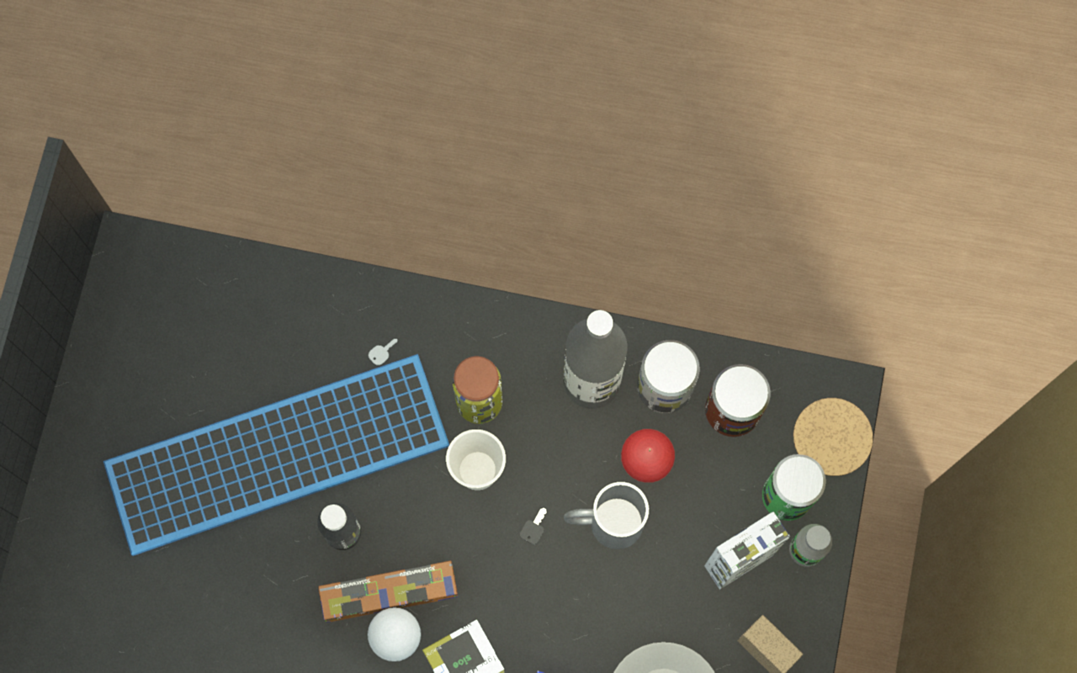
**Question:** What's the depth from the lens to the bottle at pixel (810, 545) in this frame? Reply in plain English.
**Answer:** Roughly 2.35m.

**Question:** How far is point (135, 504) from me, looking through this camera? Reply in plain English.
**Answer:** Looks like 2.45m.

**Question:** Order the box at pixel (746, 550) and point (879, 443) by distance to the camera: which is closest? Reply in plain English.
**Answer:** Going with the box at pixel (746, 550).

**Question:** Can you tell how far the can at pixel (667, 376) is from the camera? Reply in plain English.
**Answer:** About 2.40m.

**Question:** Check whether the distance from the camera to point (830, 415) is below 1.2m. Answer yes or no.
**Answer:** No.

